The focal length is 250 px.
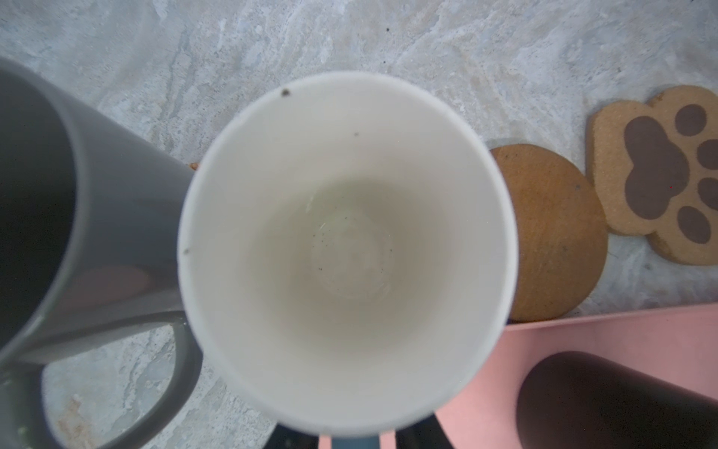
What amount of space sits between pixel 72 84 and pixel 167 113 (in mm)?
80

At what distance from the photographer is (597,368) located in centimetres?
13.5

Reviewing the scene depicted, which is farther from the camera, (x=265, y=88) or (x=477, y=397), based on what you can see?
(x=265, y=88)

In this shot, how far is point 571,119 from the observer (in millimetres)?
185

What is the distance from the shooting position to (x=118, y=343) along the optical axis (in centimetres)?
17.3

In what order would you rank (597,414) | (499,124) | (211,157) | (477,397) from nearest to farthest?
(211,157)
(597,414)
(477,397)
(499,124)

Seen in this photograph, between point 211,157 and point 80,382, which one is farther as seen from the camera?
point 80,382

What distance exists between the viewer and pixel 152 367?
170 mm

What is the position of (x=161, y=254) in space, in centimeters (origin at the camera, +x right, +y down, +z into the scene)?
(-6.3, 0.7, 8.3)

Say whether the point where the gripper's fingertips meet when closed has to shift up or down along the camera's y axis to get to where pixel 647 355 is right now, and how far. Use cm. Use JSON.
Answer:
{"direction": "down", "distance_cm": 2.4}

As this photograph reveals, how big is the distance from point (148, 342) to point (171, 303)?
112mm

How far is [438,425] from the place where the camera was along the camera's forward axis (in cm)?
6.6

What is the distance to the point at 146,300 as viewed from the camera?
0.275ft

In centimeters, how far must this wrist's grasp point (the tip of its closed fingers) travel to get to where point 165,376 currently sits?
15.2

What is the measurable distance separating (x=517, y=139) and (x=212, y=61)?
23.7cm

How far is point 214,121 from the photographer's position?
0.622 feet

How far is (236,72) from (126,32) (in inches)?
3.76

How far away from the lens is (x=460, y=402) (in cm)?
16.0

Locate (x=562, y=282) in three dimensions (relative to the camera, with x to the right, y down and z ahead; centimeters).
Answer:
(13.3, 3.1, 16.1)

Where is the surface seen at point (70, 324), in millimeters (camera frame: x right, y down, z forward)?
(-70, 22, 63)

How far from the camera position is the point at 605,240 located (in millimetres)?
163

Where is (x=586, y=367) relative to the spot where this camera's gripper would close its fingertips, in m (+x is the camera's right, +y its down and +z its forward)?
(0.130, 0.020, 0.045)

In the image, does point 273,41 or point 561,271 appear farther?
point 273,41

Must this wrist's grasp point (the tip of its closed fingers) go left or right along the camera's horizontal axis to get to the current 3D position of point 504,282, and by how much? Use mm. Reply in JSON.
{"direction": "right", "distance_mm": 36}

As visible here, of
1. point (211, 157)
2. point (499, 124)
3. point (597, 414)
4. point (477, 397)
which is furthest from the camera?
point (499, 124)

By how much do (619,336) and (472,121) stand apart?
164 millimetres

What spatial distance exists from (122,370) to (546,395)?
268 millimetres
